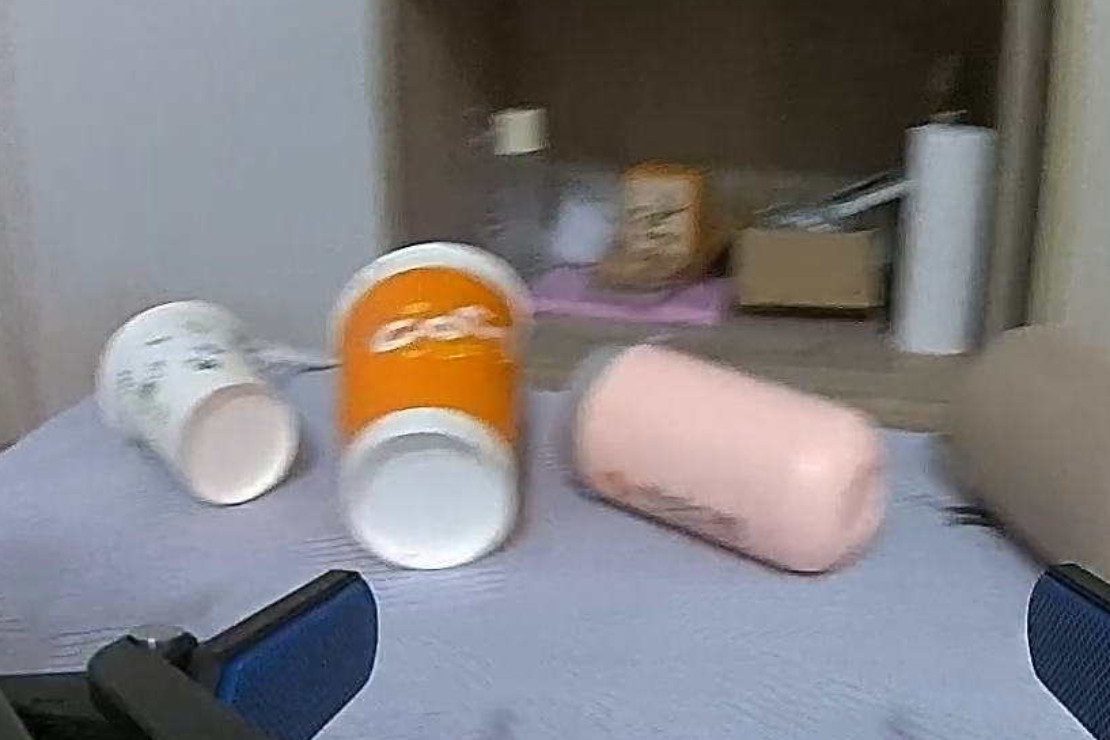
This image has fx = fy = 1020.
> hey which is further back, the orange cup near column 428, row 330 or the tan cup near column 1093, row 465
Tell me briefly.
The orange cup, I'd say.
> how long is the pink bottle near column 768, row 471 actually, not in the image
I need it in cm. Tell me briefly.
Probably 11.9 centimeters.
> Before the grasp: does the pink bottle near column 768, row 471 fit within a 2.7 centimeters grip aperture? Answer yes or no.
no
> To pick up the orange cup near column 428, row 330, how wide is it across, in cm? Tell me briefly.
It measures about 6.8 centimeters.
